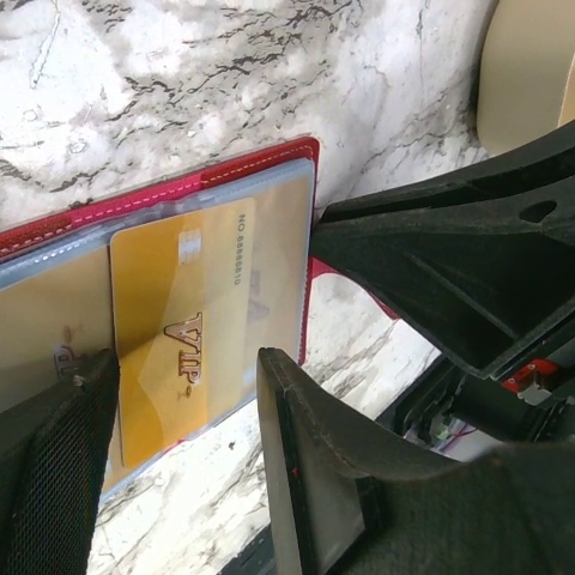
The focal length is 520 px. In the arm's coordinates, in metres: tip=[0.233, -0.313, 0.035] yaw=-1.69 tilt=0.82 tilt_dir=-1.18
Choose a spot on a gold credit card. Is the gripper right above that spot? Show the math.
Gold credit card: pixel (180, 256)
Spot straight below the gripper: (151, 335)
Gap right in the picture ~ 0.012 m
Gap up in the picture ~ 0.023 m
Picture right, in the arm's axes = (cos(yaw), sin(yaw)) = (cos(-1.69), sin(-1.69)) = (-0.119, -0.993)
Picture up, in the arm's axes = (-sin(yaw), cos(yaw)) = (0.993, -0.119)
Move = gap right * picture right + gap up * picture up = 0.012 * (-0.119, -0.993) + 0.023 * (0.993, -0.119) = (0.021, -0.015) m
Goal = tip + move = (0.233, -0.313) + (0.021, -0.015) = (0.254, -0.328) m
Distance to move = sqrt(0.021**2 + (-0.015)**2) = 0.026 m
Lined up (within 0.02 m)? 0.026 >= 0.02, so no
